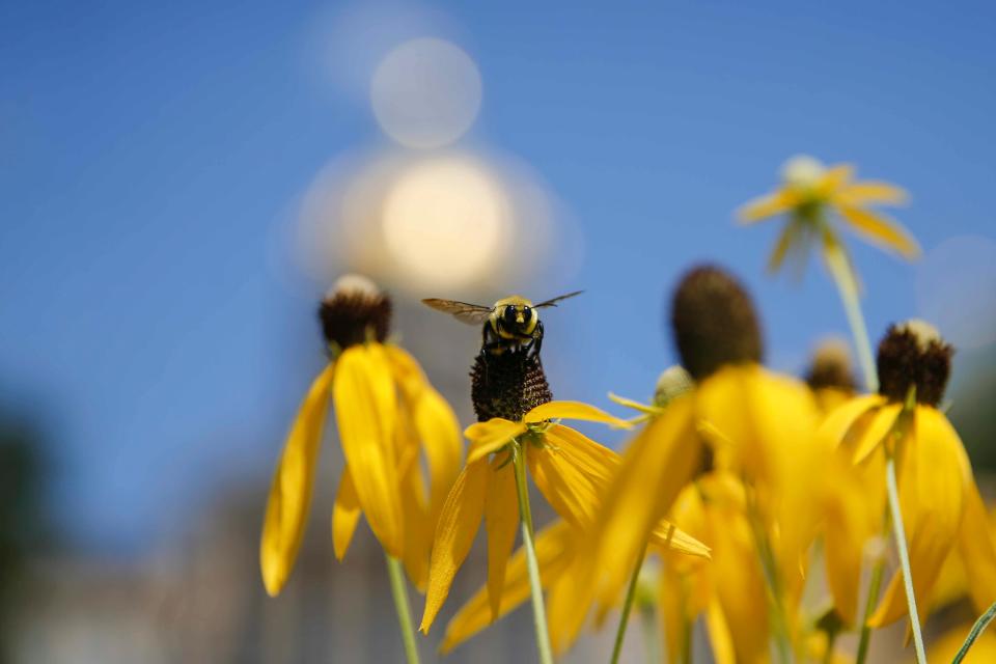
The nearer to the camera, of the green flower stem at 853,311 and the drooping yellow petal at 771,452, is the drooping yellow petal.
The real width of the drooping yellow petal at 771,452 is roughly 0.5 inches.
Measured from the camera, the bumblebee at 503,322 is 11.8 inches away.
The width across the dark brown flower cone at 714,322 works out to 0.6 inches.
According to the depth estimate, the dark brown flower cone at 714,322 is 10.9 inches from the camera.
